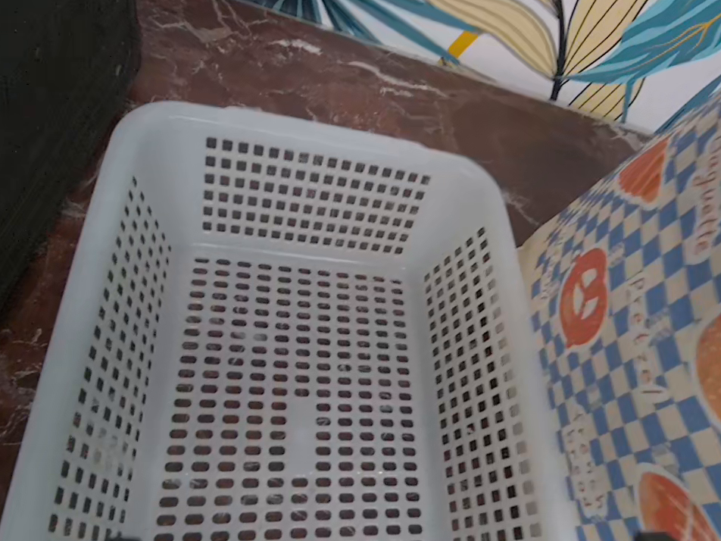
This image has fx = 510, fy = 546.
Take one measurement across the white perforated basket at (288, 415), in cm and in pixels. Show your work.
Physical size ≈ 26.7 cm
Edges: (32, 413), (547, 413)
Apparent size = 547 - 32 = 515 px
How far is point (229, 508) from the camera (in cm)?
31.4
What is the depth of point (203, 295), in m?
0.38
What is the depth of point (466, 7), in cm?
59.0
